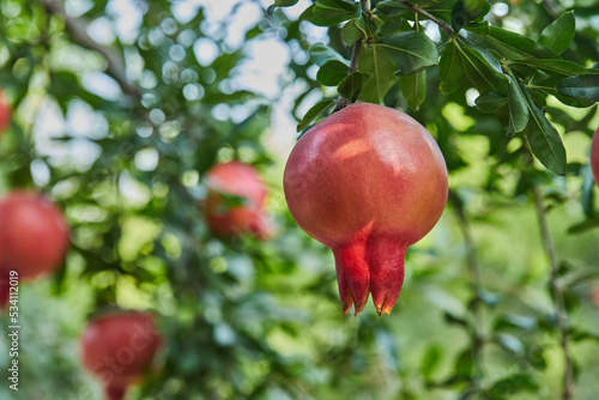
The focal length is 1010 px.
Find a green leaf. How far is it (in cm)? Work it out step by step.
Pixel: (544, 137)
Edges: (518, 79), (560, 174)
Size in the image = √((560 - 518)² + (174 - 79)²) = 104 px
Physical size ≈ 5.5 cm
Distance = focal length · physical size / size in the image = 1010 · 5.5 / 104 = 53.4 cm
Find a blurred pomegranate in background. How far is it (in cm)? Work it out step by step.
Pixel: (236, 201)
Edges: (221, 164), (259, 237)
Size in the image = √((259 - 221)² + (237 - 164)²) = 82 px
Physical size ≈ 8.4 cm
Distance = focal length · physical size / size in the image = 1010 · 8.4 / 82 = 103.5 cm
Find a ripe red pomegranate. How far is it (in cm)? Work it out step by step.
Pixel: (365, 197)
Edges: (363, 103), (380, 314)
Size in the image = √((380 - 363)² + (314 - 103)²) = 212 px
Physical size ≈ 10.7 cm
Distance = focal length · physical size / size in the image = 1010 · 10.7 / 212 = 51.0 cm
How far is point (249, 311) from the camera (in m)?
1.05
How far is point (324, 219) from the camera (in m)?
0.51
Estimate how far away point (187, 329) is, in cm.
99.9
